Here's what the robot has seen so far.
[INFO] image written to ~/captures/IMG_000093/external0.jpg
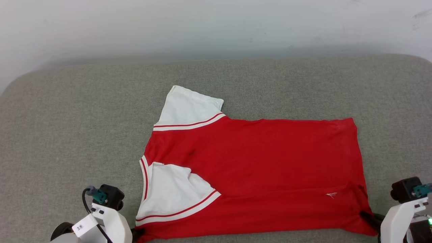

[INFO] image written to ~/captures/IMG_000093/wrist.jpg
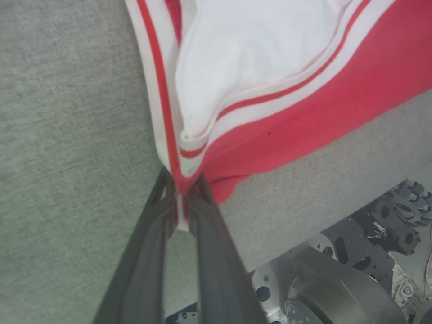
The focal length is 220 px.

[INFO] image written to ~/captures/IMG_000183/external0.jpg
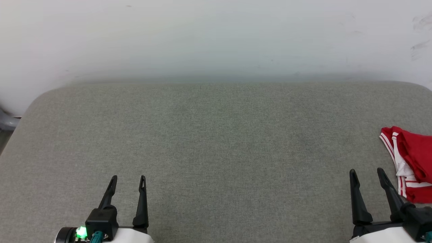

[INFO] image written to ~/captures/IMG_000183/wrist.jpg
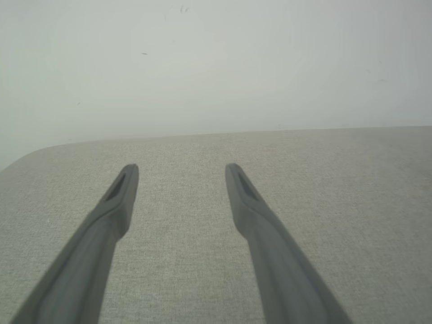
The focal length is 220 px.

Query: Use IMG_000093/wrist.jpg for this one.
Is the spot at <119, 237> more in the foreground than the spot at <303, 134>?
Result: Yes.
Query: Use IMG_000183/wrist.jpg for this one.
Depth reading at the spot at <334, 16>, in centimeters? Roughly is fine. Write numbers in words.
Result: Fifty-five centimetres.
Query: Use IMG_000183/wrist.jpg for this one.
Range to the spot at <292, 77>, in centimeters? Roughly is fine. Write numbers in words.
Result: Sixty-one centimetres.
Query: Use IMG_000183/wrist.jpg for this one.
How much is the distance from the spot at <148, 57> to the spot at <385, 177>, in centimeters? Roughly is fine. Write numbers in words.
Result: Fifty-five centimetres.
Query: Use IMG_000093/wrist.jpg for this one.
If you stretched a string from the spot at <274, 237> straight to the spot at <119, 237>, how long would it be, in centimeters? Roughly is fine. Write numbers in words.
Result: Nine centimetres.
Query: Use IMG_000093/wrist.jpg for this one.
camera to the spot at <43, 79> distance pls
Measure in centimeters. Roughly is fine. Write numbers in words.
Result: Eight centimetres.
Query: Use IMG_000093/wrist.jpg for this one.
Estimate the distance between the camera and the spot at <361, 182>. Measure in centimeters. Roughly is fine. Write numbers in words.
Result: Sixteen centimetres.
